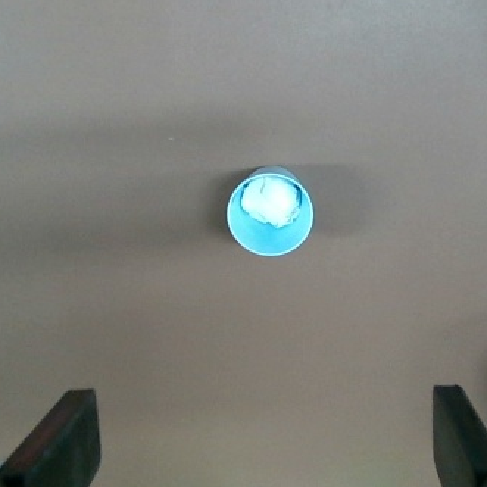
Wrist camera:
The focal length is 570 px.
**Question:** How far does the smooth tapered plastic cup at (261,237) sit to either side of the jaws, in cm?
**Answer:** Left 2.8 cm

**Question:** How far must I push the gripper forward so the fingertips line up with the smooth tapered plastic cup at (261,237), in cm?
**Answer:** 38.9 cm

